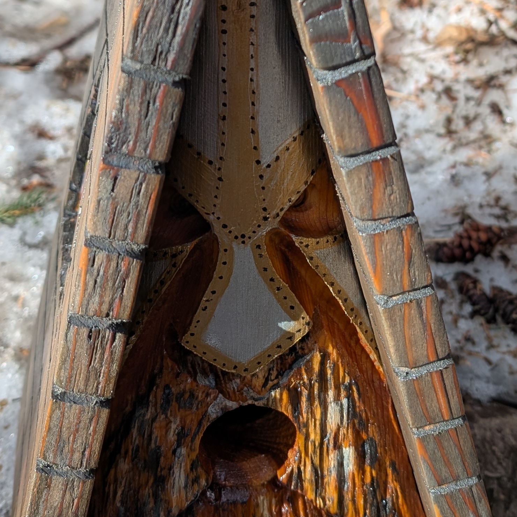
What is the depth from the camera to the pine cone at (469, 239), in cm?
51.0
